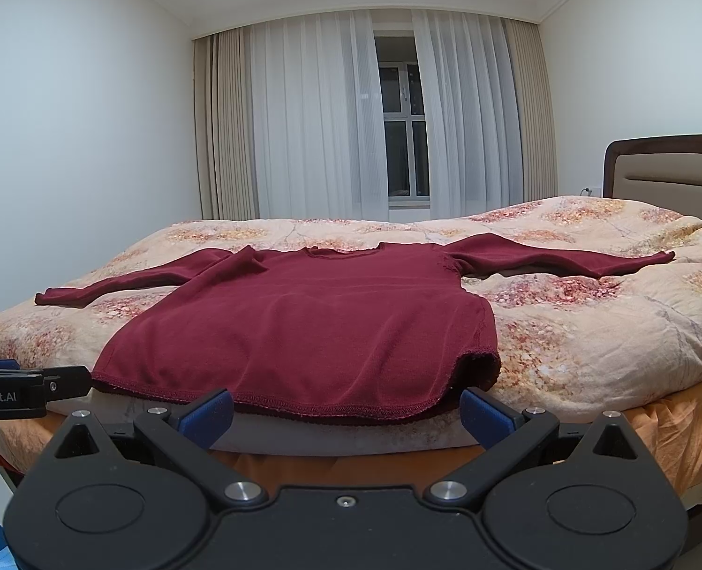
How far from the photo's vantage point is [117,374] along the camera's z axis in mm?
261

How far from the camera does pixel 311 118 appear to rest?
279.0cm

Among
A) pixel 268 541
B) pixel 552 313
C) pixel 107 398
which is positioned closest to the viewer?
pixel 268 541

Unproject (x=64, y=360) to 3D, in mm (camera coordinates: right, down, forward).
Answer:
(-319, 79, 286)

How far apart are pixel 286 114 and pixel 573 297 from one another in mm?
2975

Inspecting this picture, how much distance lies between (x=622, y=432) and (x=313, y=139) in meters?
3.087

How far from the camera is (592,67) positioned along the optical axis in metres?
1.748

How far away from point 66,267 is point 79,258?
109 millimetres

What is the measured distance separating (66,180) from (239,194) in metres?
1.696

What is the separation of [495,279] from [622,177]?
6.298ft

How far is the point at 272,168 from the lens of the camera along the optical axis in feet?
9.573

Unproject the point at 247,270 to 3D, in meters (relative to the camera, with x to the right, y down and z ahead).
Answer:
(-0.162, -0.024, 0.536)

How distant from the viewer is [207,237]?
0.871 metres

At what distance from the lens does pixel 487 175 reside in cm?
282.6

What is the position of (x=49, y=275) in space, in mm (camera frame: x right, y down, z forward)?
(-1479, -73, 1238)

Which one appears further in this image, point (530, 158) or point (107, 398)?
point (530, 158)

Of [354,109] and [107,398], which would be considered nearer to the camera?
[107,398]

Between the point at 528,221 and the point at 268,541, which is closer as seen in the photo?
the point at 268,541

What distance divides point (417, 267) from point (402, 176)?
335.1 cm

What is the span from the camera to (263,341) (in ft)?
0.903

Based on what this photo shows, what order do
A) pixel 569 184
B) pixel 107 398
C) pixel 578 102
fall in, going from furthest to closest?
pixel 569 184
pixel 578 102
pixel 107 398

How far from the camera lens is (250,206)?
9.708 ft

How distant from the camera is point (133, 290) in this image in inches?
18.96
